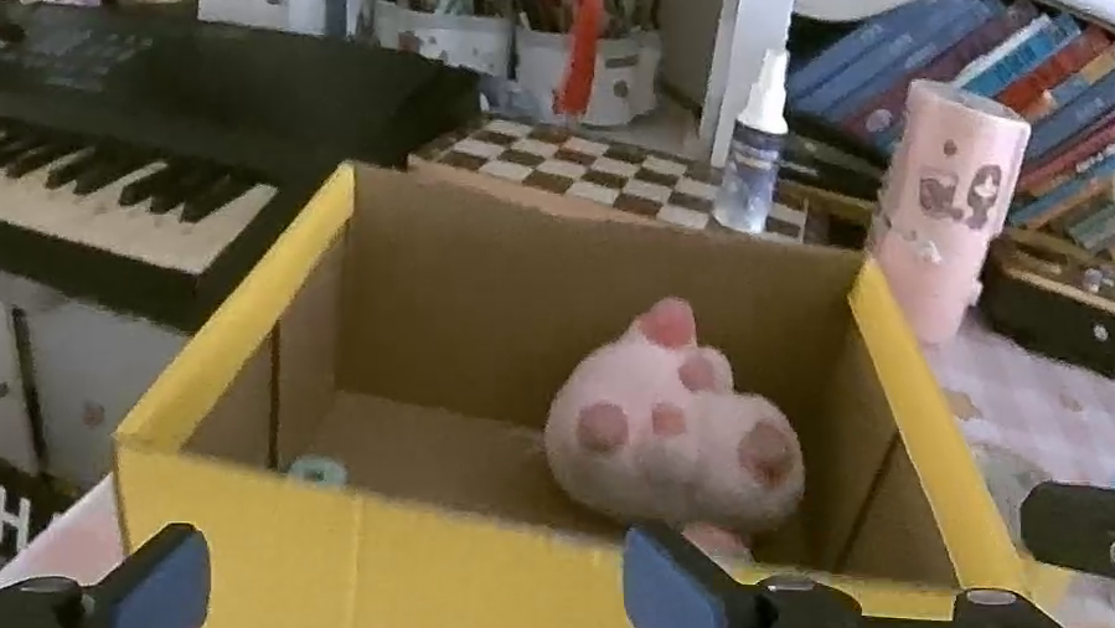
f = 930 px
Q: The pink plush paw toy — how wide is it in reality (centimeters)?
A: 9.9
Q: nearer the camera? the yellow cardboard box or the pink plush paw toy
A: yellow cardboard box
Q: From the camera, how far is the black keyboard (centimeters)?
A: 68.6
